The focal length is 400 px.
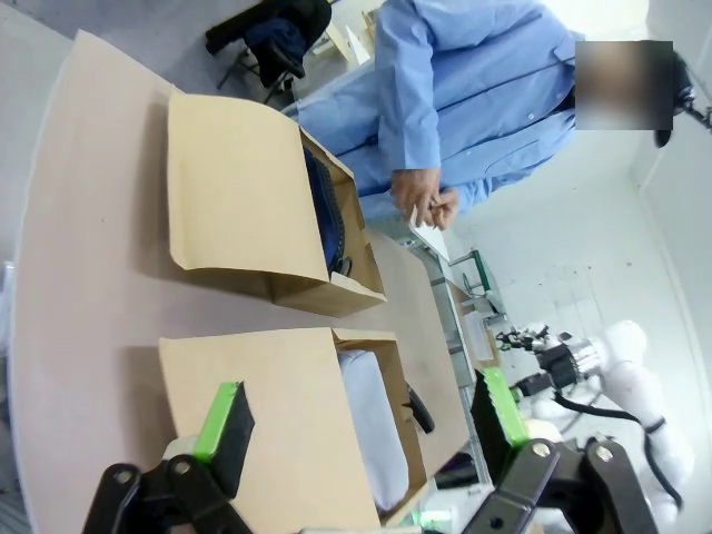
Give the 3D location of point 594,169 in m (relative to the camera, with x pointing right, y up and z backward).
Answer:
(2.072, 0.896, -3.001)

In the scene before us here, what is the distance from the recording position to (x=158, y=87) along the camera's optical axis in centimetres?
41.4

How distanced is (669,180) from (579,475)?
12.182 ft

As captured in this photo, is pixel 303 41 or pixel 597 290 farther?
pixel 597 290

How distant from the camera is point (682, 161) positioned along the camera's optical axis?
2362 millimetres

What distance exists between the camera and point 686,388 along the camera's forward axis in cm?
238.0

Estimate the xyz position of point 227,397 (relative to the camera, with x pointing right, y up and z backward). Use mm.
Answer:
(-42, -41, -123)

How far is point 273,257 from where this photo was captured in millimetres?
401

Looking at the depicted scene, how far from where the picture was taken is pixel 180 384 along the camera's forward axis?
0.906 feet

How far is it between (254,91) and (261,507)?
8.415 ft

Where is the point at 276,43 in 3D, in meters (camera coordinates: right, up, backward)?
(-0.424, 1.224, -1.893)

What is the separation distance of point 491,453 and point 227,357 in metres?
0.256

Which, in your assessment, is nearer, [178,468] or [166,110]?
[178,468]

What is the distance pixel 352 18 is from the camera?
241.7 cm

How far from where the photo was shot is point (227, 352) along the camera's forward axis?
12.61 inches

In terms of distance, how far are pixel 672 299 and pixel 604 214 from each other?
0.993m

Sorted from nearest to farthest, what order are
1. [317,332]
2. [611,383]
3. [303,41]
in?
[317,332]
[611,383]
[303,41]

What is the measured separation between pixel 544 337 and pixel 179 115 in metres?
0.794

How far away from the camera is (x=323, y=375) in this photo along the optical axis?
1.292ft

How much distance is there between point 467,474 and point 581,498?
118.46 inches

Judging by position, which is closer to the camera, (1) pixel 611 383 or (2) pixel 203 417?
(2) pixel 203 417

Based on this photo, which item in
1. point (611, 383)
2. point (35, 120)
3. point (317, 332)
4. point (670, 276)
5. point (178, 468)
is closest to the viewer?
point (178, 468)

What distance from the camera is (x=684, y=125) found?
7.199ft
